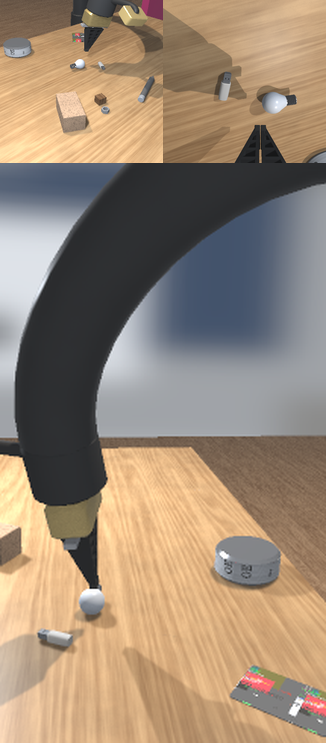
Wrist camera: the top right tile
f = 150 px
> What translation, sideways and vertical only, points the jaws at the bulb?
2.1 cm to the right, 2.0 cm up.
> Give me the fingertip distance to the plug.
6.3 cm.
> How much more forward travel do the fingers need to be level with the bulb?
2.4 cm.
